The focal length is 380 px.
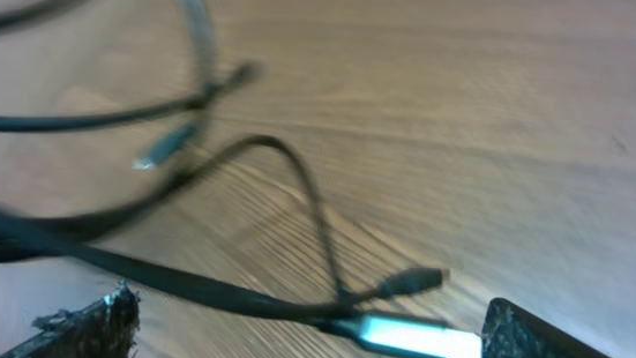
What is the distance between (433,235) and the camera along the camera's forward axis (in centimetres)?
26.6

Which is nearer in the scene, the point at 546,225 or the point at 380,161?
the point at 546,225

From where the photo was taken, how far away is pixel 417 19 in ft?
1.286

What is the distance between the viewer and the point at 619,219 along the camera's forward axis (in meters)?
0.221

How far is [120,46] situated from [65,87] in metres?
0.156

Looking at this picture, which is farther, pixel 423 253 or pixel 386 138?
pixel 386 138

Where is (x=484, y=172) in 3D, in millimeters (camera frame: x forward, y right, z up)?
(273, 121, 5)

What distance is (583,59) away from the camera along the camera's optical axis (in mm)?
284

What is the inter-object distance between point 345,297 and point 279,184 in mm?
131

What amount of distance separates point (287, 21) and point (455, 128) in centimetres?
30.9

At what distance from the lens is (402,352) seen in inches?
9.28

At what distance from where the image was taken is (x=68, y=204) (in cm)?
51.8

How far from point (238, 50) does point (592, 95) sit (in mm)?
422

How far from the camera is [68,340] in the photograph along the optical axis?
6.8cm

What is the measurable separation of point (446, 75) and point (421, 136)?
0.222ft

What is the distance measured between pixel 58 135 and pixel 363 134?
60.2 cm

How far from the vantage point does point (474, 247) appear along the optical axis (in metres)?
0.249

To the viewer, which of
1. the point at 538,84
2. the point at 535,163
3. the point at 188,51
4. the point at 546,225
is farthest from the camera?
the point at 188,51

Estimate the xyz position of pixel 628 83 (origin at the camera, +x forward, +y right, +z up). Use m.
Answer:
(0.260, 0.216, 0.066)

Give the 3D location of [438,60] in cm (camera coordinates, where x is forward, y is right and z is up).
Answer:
(34.9, 11.2, 11.0)

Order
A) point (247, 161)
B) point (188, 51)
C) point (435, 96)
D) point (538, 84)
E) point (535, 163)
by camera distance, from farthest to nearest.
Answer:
point (188, 51) > point (247, 161) > point (435, 96) > point (538, 84) > point (535, 163)

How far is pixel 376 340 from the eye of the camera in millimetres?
246

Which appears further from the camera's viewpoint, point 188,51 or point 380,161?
point 188,51
